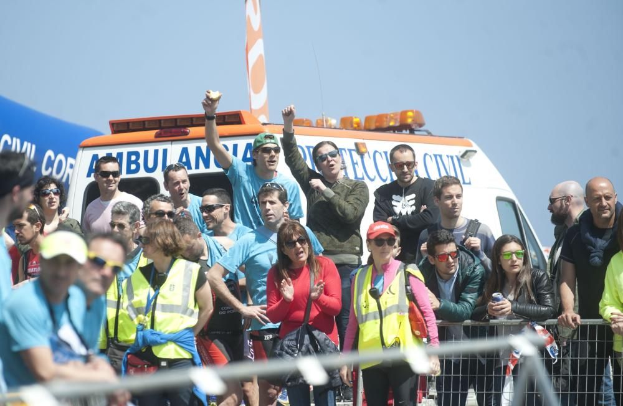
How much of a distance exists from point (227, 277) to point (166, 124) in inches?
151

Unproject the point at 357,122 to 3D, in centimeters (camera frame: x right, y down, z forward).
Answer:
(57, -99, 2114)

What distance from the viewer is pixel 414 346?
1157 cm

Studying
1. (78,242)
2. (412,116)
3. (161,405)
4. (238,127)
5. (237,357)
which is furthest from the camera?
(412,116)

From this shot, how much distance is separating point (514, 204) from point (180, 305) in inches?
379

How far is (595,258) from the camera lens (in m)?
12.8

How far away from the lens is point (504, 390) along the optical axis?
40.0 feet

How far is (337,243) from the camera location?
1482cm

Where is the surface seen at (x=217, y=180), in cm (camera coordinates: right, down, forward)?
(-92, -22, 1684)

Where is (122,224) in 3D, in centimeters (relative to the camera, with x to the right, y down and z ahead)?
(-151, 17, 1378)

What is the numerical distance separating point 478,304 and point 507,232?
679 centimetres

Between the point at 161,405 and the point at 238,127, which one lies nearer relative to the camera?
the point at 161,405

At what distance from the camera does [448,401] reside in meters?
12.3

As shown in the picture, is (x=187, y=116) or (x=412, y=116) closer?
(x=187, y=116)

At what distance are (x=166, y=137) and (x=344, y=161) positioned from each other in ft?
6.08

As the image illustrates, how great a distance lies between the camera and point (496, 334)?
501 inches

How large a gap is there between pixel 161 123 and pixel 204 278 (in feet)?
19.5

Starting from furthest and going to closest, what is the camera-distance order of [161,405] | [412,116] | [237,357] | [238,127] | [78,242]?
[412,116] → [238,127] → [237,357] → [161,405] → [78,242]

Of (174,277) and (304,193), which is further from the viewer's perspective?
(304,193)

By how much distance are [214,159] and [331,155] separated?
1.74 metres

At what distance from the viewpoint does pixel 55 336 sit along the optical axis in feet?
23.5

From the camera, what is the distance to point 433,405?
1219 cm

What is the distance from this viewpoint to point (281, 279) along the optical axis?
12625 mm
